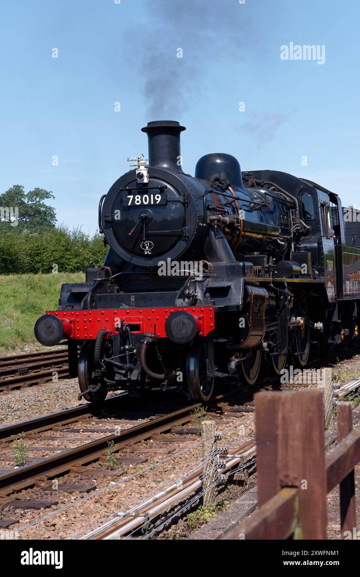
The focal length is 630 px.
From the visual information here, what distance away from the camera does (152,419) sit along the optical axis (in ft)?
26.3

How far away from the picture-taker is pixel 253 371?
9.94 m

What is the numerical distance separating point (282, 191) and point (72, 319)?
533 centimetres

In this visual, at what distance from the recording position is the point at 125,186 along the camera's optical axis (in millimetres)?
8992

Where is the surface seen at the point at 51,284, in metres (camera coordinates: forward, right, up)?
(27.53, -5.65, 0.19)

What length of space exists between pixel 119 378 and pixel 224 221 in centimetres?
268

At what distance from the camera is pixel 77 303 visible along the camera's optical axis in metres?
9.20

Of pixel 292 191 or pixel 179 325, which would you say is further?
pixel 292 191

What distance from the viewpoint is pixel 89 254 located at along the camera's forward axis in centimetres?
3619

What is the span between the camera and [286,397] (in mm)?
2141

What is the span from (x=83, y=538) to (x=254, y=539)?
2042mm

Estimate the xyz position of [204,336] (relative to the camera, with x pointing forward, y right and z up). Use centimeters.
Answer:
(800, 31, -61)

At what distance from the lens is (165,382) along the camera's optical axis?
8.12 metres

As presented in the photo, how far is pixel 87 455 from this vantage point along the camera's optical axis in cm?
624

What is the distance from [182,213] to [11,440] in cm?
371

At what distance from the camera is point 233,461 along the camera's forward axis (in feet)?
18.0

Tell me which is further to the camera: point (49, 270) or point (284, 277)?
point (49, 270)

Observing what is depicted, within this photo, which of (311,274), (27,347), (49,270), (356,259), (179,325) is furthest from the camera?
(49,270)

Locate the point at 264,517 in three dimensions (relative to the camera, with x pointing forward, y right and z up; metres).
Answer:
(1.94, 0.26, -0.71)

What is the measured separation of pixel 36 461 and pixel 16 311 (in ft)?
55.3

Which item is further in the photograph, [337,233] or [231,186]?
[337,233]

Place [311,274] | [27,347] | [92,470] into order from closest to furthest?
[92,470], [311,274], [27,347]

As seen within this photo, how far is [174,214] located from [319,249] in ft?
13.3
